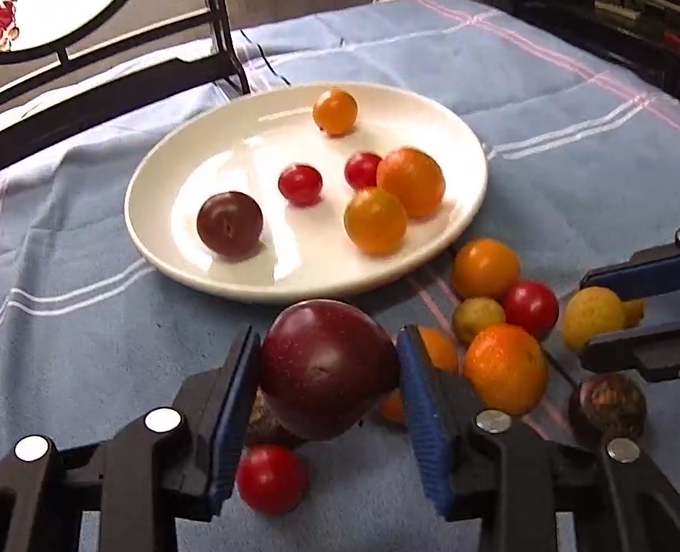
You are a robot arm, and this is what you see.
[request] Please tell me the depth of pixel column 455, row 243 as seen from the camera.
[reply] About 27.7 cm
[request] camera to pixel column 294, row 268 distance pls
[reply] About 26.7 cm
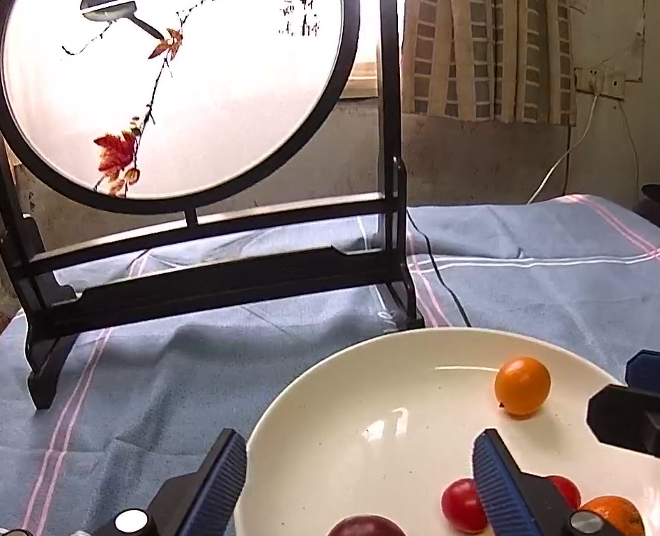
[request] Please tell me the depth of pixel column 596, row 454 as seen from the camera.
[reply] About 21.5 cm
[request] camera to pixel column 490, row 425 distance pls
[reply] About 25.3 cm
